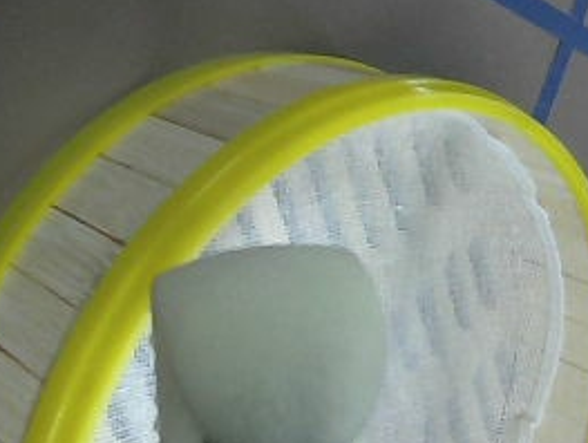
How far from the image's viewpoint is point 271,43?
31.6 cm

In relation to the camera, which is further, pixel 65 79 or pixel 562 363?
pixel 562 363

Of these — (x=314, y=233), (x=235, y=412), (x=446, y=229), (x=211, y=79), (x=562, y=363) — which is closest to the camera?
(x=235, y=412)

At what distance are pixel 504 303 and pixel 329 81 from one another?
0.136 metres

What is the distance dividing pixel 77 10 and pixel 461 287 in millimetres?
168

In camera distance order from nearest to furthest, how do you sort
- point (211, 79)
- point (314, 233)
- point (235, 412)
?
point (235, 412), point (211, 79), point (314, 233)

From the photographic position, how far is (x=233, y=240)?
28.8 cm

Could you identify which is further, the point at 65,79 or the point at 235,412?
the point at 65,79

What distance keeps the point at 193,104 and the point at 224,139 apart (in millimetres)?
29

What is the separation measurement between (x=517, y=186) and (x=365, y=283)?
197 mm

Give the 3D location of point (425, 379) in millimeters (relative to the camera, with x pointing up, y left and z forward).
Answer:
(-53, -44, 366)

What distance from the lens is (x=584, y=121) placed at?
1.420 ft

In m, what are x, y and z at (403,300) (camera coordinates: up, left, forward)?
(-0.025, -0.035, 0.346)

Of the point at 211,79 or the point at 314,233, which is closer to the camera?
the point at 211,79

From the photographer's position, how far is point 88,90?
0.908 feet

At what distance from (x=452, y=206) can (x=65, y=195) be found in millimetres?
140

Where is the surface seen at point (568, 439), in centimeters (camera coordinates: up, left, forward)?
(-7.4, -9.4, 38.1)

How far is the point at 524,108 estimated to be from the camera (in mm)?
405

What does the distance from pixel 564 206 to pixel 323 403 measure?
215 mm

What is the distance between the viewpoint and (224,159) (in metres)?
0.242

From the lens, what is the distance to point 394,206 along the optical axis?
1.085 feet

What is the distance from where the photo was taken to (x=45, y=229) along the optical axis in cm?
25.8

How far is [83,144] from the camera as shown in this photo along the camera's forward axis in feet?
0.890
